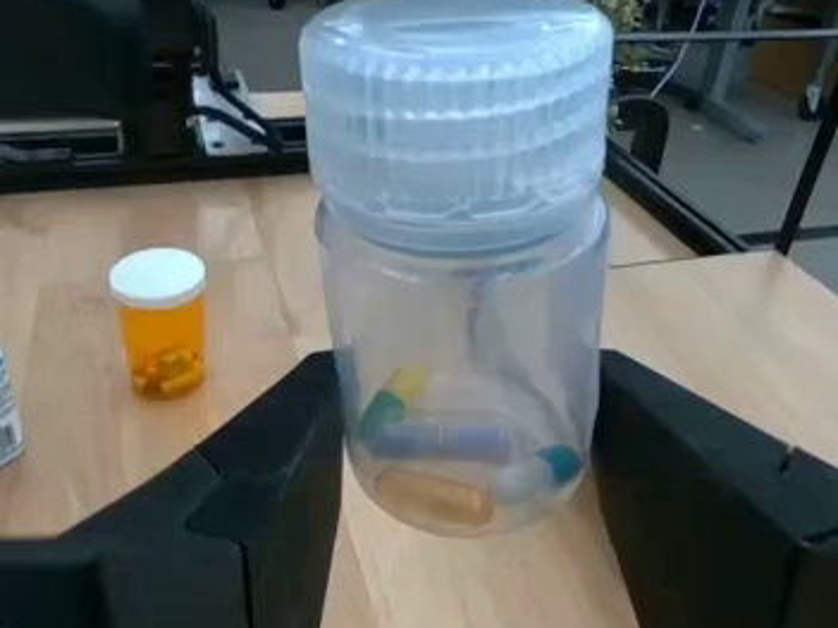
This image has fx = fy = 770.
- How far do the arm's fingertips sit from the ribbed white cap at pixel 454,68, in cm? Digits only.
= 5.0
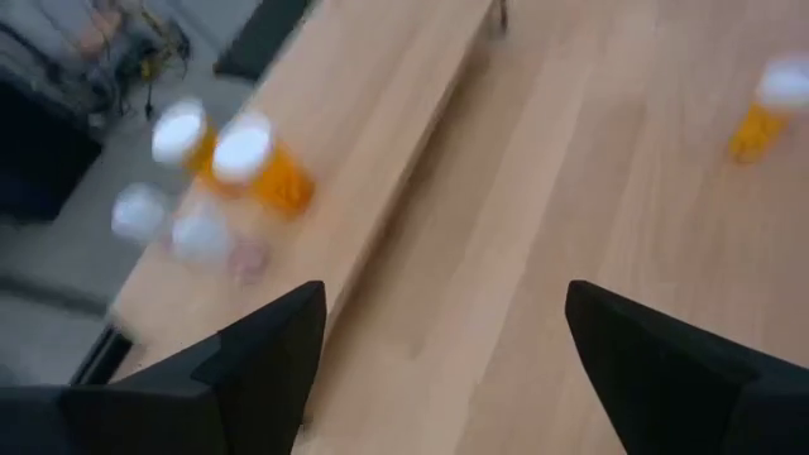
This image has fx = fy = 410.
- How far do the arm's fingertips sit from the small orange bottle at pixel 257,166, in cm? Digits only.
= 19.9
